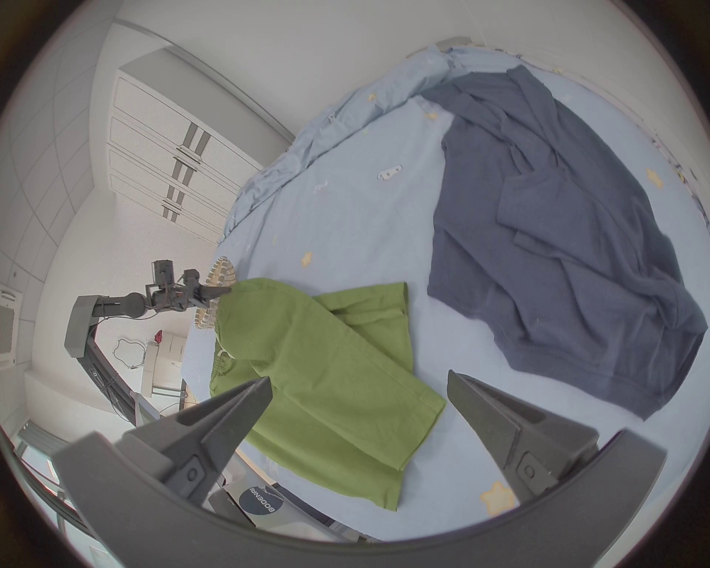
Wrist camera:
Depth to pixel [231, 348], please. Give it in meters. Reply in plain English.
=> Pixel [231, 348] lies at roughly 0.339 m from the camera.
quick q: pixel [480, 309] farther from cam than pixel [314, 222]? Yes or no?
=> No
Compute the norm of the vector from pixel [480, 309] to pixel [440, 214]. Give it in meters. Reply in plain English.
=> The estimated distance from pixel [440, 214] to pixel [480, 309] is 0.131 m.
